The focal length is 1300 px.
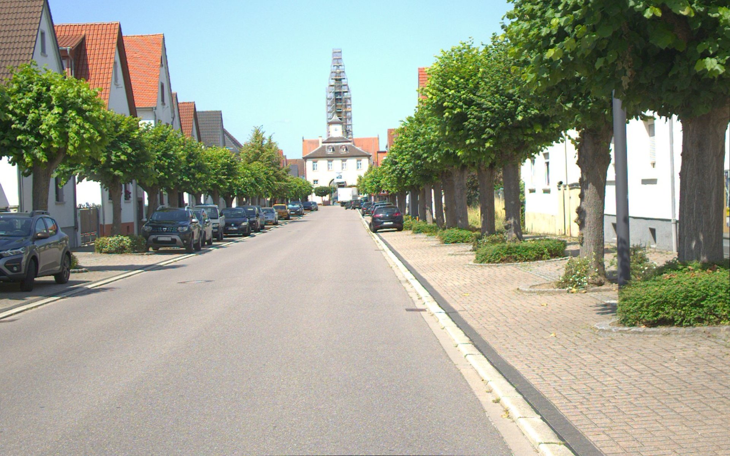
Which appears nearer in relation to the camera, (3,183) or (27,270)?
(27,270)

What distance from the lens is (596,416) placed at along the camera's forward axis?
29.6ft

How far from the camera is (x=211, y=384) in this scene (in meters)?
10.9

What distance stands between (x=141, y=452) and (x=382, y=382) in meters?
3.43

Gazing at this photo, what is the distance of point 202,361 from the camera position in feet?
41.0

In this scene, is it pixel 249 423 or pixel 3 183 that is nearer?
pixel 249 423

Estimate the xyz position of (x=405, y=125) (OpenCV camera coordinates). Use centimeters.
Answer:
(173, -395, 5288)

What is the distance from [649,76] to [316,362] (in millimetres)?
4788

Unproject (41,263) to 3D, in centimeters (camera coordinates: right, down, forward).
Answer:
(-627, 79, 2543)

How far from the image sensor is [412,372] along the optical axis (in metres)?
11.8

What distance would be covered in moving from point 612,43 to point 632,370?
395 centimetres

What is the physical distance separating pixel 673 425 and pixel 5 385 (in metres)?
5.86

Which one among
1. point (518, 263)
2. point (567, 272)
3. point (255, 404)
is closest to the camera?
point (255, 404)

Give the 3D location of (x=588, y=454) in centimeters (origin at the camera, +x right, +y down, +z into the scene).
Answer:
(135, 137, 777)

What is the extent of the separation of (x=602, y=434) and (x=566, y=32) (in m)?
7.03

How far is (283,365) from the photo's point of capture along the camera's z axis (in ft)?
39.9

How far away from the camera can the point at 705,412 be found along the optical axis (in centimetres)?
891

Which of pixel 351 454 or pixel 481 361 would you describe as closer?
pixel 351 454

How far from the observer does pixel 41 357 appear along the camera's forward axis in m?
13.4

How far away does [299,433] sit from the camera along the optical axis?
8578 mm

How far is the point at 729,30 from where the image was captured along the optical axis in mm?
12499

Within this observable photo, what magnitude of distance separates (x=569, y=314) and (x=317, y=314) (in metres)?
3.46

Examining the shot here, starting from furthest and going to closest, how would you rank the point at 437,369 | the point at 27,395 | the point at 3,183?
the point at 3,183, the point at 437,369, the point at 27,395
